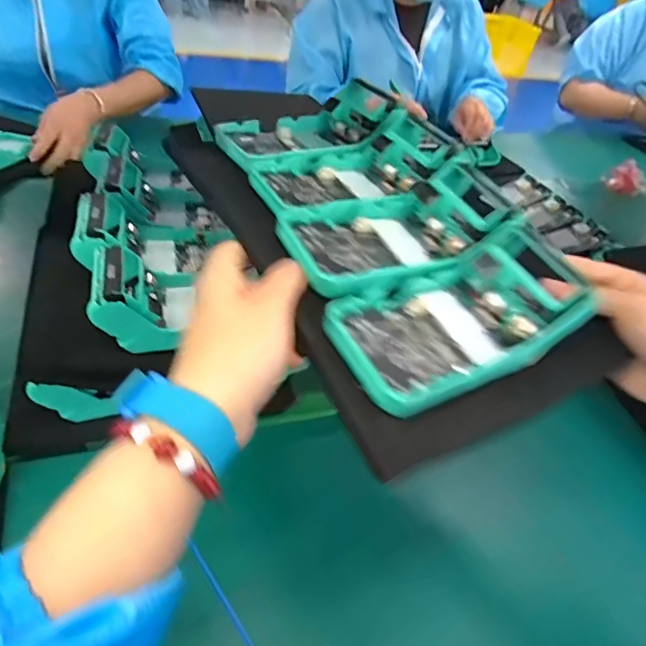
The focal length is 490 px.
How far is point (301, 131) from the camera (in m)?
0.43
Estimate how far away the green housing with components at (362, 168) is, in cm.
40.8
